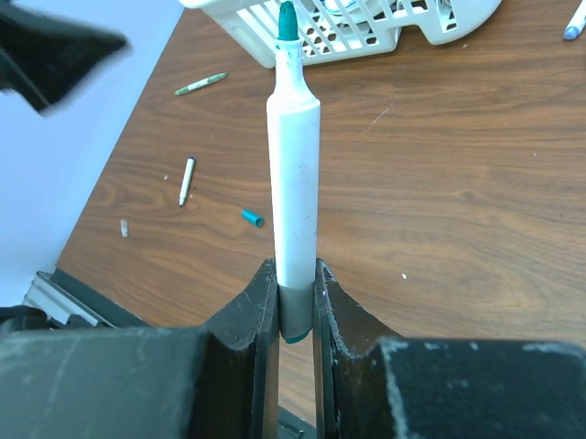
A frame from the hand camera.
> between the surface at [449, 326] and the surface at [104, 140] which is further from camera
surface at [104, 140]
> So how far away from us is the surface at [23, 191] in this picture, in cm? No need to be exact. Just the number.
66
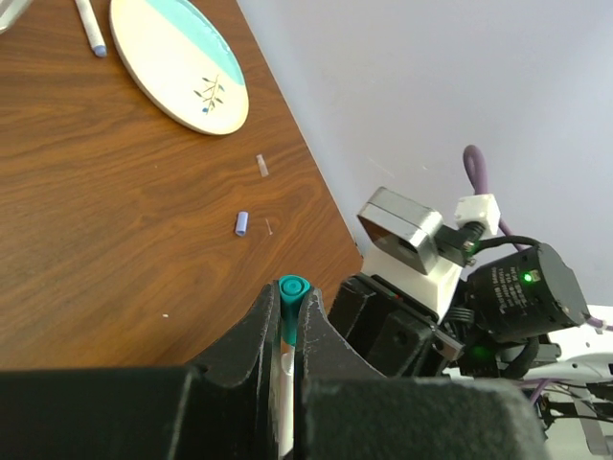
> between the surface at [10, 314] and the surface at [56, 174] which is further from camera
surface at [56, 174]
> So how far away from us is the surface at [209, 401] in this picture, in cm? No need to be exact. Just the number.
4
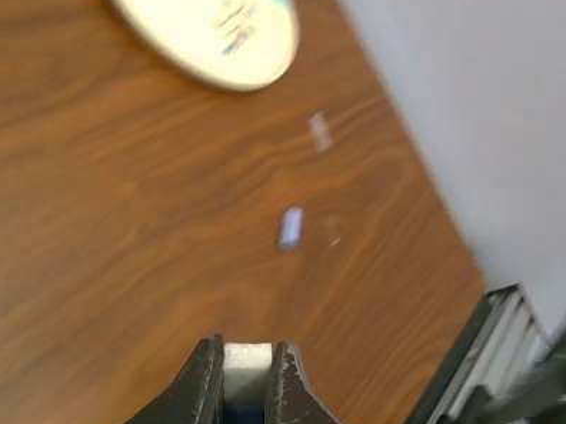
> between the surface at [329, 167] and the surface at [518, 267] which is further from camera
surface at [518, 267]
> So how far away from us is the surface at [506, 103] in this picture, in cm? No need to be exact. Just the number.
66
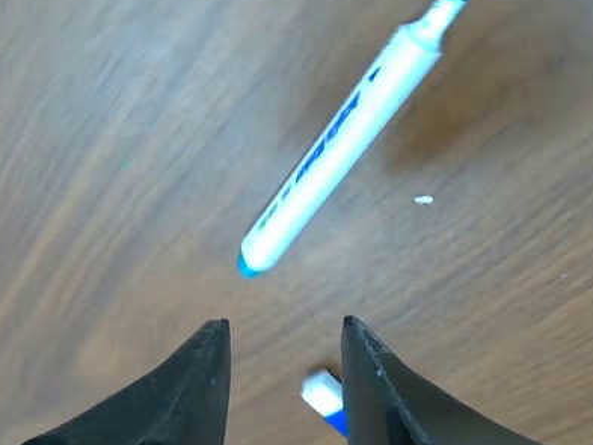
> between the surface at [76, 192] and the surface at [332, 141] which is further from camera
surface at [76, 192]
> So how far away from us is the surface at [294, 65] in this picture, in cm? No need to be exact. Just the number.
17
